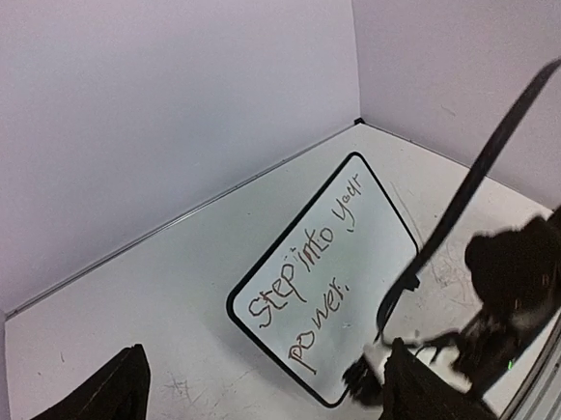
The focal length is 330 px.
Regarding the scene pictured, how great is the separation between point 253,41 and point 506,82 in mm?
577

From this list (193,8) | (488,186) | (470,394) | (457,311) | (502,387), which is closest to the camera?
(470,394)

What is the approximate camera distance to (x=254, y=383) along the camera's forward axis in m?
0.424

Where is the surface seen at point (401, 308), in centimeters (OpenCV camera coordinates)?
(18.9, 15.5, 47.9)

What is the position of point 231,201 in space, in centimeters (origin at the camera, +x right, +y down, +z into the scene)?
(-11.5, -2.0, 76.4)

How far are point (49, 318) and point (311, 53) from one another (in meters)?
0.888

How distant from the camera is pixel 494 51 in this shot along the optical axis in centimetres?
54.9

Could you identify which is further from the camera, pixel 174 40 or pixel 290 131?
pixel 290 131

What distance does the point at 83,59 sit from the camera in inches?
19.45

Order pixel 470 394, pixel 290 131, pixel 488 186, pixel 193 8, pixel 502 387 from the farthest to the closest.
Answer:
pixel 290 131
pixel 488 186
pixel 193 8
pixel 502 387
pixel 470 394

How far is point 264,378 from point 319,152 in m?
0.614

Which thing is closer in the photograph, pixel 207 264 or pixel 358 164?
pixel 358 164

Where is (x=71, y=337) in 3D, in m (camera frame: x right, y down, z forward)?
(-0.394, 0.247, 0.510)

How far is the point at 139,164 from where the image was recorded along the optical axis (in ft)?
2.160

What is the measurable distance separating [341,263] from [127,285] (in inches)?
17.24

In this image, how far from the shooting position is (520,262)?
163 millimetres

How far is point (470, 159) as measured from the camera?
0.733m

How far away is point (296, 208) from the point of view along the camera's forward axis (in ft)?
2.323

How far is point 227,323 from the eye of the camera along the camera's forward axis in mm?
509

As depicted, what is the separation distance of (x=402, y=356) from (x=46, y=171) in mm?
687

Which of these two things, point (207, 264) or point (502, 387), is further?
point (207, 264)

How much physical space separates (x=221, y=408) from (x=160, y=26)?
26.63 inches

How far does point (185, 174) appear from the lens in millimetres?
736
